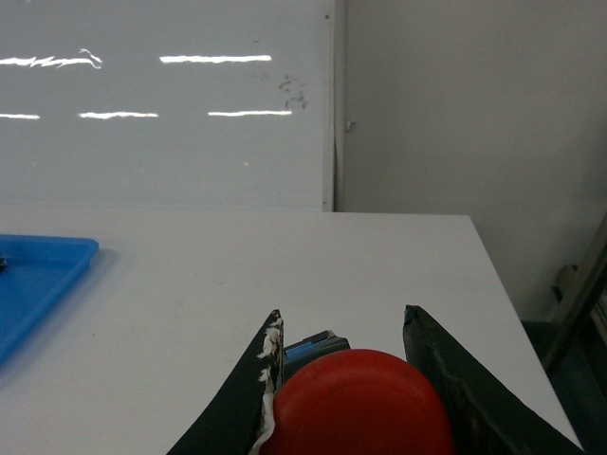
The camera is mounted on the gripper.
**Who's farther from the camera here, the red button @ (356, 403) or the white table @ (285, 265)? Answer in a sentence.**
The white table is the more distant one.

**Work out which of the surface at (105, 438) and the surface at (208, 260) is closer to the camera. Answer in a sentence.**
I'd say the surface at (105, 438).

**What is the depth value of the surface at (337, 436)? Tell me briefly.**
Approximately 6.8 centimeters.

**Along the camera's optical axis, how much farther is the surface at (322, 167) than the surface at (256, 355)? Tell me briefly.**
Looks like 61.7 centimeters.

**Out of the surface at (68, 263) and the surface at (90, 439), which is closer in? Answer in a sentence.**
It's the surface at (90, 439).

**How far are the white table @ (285, 265) and the surface at (90, 439) from each other? Tell me briefly.**
Around 31.1 centimeters, point to point.

